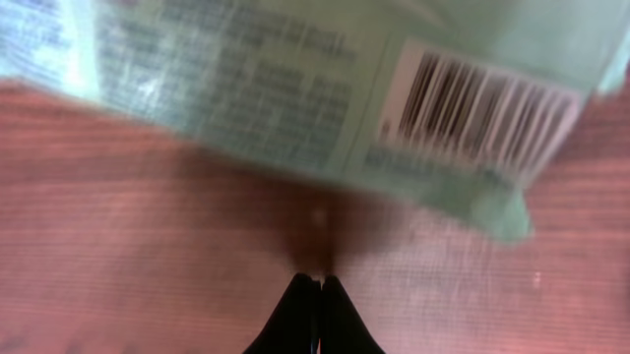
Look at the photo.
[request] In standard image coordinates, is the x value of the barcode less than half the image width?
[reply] no
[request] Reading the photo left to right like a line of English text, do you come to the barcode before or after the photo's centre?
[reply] after
